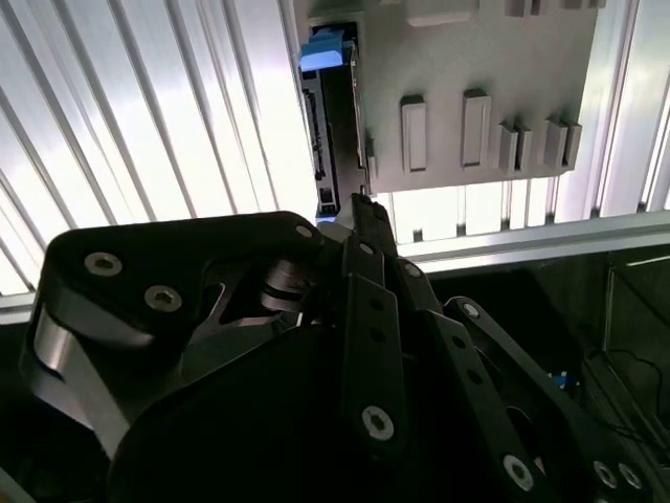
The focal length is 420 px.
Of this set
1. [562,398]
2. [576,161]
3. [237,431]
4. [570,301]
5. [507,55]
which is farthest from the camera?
[570,301]

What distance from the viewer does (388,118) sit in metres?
0.319

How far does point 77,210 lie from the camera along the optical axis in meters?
0.379

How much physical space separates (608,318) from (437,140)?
1.247 m

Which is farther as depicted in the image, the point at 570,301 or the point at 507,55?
the point at 570,301

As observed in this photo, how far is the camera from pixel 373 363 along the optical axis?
76 millimetres

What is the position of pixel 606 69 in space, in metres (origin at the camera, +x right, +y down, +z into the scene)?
(0.203, -0.133, 0.305)

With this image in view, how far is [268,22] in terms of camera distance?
0.296 metres

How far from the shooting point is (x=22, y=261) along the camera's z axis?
1.346 feet

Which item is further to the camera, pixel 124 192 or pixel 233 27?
pixel 124 192

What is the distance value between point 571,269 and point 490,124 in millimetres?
1175

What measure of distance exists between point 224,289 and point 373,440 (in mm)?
53

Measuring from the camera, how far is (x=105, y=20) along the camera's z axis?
11.70 inches

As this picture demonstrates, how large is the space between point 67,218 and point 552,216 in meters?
0.446

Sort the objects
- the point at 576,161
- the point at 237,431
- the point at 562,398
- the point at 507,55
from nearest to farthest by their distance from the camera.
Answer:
the point at 237,431 < the point at 562,398 < the point at 507,55 < the point at 576,161

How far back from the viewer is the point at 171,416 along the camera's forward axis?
0.195ft

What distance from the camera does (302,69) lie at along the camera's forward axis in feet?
0.525

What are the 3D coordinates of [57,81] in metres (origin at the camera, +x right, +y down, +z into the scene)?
(-0.217, -0.131, 0.320)

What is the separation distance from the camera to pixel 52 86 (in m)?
0.322

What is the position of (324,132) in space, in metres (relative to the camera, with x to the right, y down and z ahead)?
(-0.004, -0.051, 0.181)

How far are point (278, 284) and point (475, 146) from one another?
0.262 meters

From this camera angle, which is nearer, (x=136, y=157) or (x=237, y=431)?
(x=237, y=431)

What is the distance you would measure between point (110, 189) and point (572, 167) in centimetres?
38.6
